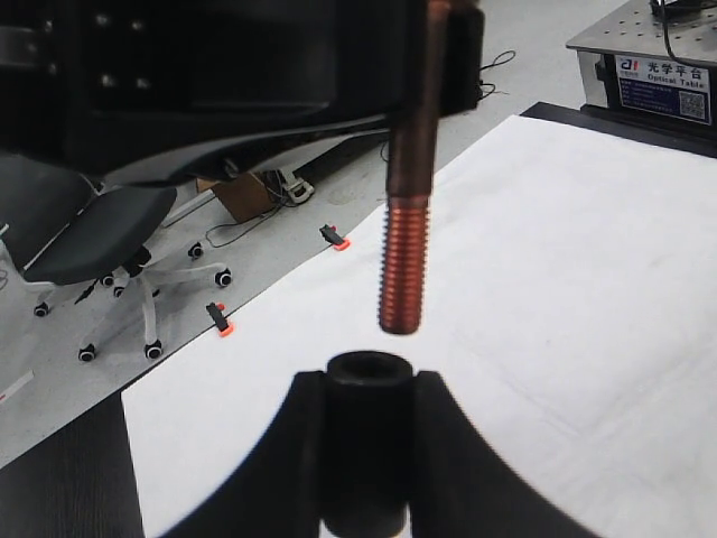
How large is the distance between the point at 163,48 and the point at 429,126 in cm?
4.8

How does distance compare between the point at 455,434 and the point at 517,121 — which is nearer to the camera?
the point at 455,434

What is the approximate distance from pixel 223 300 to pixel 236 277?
4.59 inches

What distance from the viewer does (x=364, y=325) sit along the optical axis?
0.521m

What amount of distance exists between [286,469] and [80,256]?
1.884 metres

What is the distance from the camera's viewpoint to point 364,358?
11.9 cm

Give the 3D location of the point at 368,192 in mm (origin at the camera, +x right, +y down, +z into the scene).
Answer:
(4, -203, 2072)

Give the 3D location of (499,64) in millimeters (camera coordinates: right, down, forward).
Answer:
(569, -784, 2396)

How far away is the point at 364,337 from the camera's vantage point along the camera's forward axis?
0.508 meters

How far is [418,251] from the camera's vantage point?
0.106 metres

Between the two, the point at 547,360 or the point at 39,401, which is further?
the point at 39,401

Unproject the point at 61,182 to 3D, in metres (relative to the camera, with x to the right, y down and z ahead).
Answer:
(-1.074, -0.226, 1.959)

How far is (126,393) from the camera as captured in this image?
59.8 cm

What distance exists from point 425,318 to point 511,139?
28.3 cm

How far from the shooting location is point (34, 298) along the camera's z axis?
2.558 meters

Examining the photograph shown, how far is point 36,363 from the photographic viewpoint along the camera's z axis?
6.888ft

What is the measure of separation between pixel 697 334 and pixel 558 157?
27.0 centimetres

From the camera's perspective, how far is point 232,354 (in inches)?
22.56

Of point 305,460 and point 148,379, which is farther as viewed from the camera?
point 148,379

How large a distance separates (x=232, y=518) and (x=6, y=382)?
8.117 ft

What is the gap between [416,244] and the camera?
0.346 feet

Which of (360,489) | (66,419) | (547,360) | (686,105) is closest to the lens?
(360,489)

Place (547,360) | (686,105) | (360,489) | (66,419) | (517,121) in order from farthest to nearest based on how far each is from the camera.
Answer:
(66,419)
(517,121)
(686,105)
(547,360)
(360,489)
